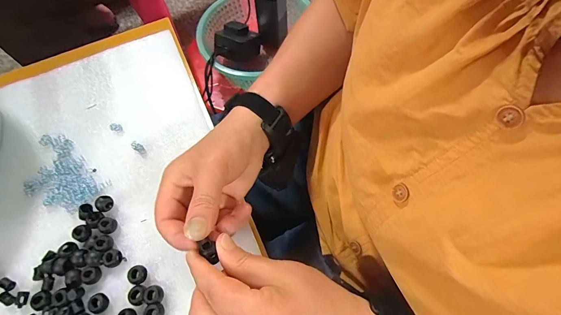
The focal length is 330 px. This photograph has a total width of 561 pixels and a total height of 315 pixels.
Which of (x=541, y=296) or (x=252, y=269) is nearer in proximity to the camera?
(x=541, y=296)

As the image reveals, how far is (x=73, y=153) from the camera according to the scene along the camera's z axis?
0.386 m

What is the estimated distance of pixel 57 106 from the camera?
424 millimetres

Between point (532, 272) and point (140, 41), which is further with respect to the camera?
point (140, 41)

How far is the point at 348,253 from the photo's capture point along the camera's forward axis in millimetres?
333

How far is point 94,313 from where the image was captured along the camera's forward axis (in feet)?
0.991

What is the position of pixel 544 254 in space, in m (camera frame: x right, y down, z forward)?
(0.128, 0.047, 0.158)

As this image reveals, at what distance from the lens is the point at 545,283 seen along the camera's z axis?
155 mm

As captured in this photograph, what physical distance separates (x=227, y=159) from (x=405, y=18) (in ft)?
0.557

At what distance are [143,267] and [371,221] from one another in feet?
0.739

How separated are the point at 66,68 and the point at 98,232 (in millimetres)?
257

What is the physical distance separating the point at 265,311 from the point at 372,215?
0.106 metres

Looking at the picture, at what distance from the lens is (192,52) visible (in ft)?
2.373

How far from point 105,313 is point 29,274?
95 mm

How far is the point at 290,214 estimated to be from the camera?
18.04 inches

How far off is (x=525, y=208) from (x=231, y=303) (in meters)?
0.173

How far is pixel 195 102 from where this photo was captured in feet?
1.385

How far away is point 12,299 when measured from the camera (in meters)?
0.315

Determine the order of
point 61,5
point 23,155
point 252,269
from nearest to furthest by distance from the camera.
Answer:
point 252,269
point 23,155
point 61,5

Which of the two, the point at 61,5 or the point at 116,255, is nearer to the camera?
the point at 116,255

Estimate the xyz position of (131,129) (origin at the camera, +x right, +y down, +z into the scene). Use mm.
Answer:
(-182, -34, 397)

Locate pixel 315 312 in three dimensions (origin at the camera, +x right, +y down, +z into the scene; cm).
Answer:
(2.3, 10.1, 21.2)

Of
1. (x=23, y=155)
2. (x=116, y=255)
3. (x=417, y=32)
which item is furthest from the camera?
(x=23, y=155)
